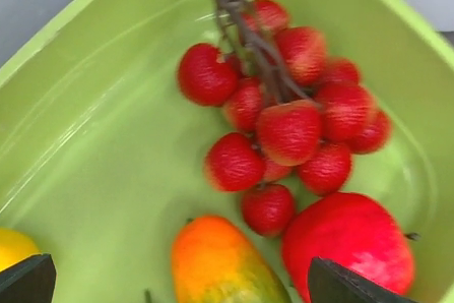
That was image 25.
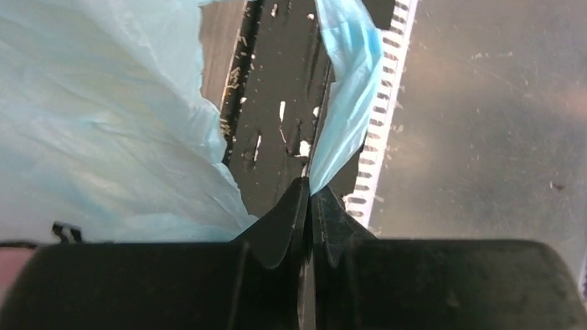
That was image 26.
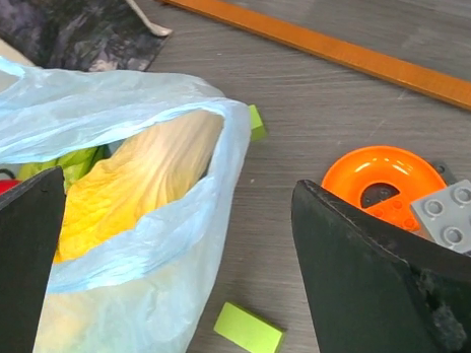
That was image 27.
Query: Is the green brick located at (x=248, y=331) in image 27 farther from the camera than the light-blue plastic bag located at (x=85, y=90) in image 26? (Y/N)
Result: Y
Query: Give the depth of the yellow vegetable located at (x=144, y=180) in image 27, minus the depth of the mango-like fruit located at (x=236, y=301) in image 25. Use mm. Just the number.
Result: 100
